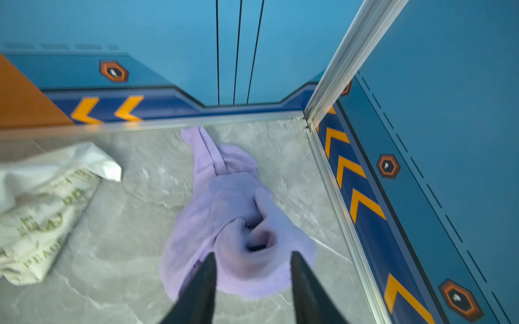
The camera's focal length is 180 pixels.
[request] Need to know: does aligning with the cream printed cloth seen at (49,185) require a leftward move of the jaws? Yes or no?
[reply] yes
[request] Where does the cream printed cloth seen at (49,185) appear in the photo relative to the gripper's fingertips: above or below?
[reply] above
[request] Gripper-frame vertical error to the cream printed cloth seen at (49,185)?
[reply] down by 79 mm
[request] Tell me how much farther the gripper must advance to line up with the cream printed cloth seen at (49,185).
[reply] 180 mm
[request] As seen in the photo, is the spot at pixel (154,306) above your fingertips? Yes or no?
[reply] no
